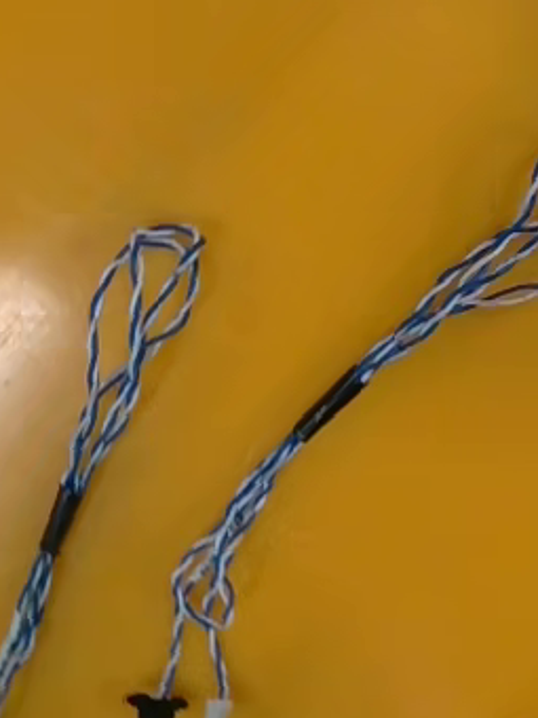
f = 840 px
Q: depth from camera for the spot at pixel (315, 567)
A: ~20.2 centimetres
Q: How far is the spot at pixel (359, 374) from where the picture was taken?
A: ~18.0 centimetres
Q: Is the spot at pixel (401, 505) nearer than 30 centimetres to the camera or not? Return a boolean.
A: True
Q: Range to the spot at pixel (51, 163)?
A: ~17.6 centimetres
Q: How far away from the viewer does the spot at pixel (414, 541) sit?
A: ~19.8 centimetres
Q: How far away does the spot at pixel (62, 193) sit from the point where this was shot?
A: ~17.7 centimetres
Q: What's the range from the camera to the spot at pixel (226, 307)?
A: ~18.3 centimetres
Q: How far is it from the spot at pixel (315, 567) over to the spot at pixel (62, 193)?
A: ~10.4 centimetres
